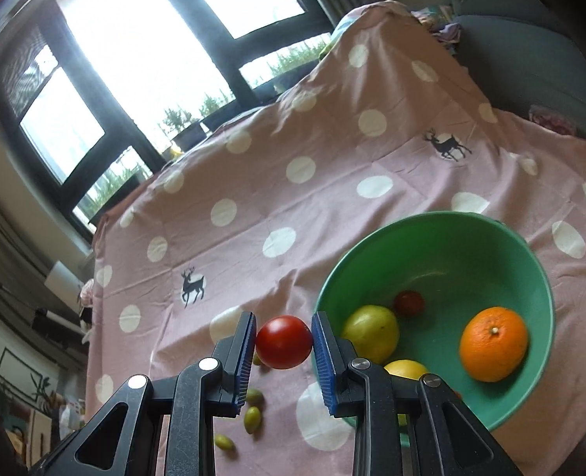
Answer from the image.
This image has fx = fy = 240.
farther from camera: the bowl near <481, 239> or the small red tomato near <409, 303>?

the small red tomato

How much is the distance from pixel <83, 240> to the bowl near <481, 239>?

1672 millimetres

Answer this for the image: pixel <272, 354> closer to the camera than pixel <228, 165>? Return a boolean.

true

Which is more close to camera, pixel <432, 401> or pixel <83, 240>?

pixel <432, 401>

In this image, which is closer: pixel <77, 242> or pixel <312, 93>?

pixel <312, 93>

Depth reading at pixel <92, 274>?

1007 millimetres

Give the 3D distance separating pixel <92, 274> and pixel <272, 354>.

1449 millimetres

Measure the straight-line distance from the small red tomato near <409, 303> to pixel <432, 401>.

179 millimetres

